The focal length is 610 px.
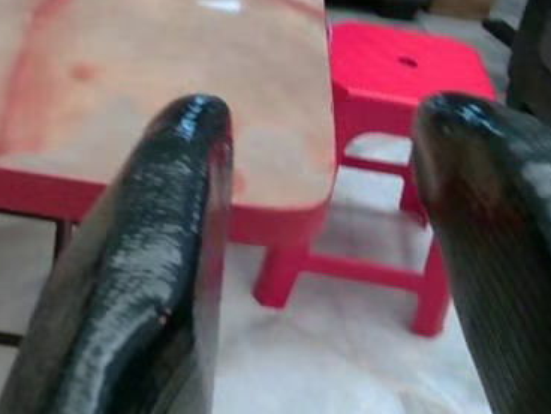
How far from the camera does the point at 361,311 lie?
1.096 metres

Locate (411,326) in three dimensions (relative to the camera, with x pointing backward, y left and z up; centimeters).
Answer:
(-108.8, -23.2, -20.2)

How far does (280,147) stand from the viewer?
9.01 inches

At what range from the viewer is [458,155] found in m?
0.083

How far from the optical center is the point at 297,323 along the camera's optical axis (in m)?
1.055

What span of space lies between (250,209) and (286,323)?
34.27 inches

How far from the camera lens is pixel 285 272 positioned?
102.1cm

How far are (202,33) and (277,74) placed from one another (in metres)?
0.048

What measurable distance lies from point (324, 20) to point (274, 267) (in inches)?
28.69

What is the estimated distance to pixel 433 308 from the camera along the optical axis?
1.032m

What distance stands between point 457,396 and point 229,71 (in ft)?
2.851

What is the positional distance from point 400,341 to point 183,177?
104.0cm

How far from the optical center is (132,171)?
7.0 cm

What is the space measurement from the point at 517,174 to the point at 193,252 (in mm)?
37

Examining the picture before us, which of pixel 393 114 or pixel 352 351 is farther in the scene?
pixel 352 351

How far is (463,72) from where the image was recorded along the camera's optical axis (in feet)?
3.027

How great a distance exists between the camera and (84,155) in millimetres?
207

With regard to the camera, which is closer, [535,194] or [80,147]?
[535,194]

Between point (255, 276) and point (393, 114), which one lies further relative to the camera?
point (255, 276)

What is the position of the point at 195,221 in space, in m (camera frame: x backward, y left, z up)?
(-0.063, 0.008, -0.001)

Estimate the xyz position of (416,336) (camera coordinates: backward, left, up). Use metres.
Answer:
(-1.073, -0.239, -0.216)

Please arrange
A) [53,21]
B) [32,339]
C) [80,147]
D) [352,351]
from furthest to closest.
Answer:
[352,351] → [53,21] → [80,147] → [32,339]

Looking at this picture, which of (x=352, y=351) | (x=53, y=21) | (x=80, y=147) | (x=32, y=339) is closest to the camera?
(x=32, y=339)
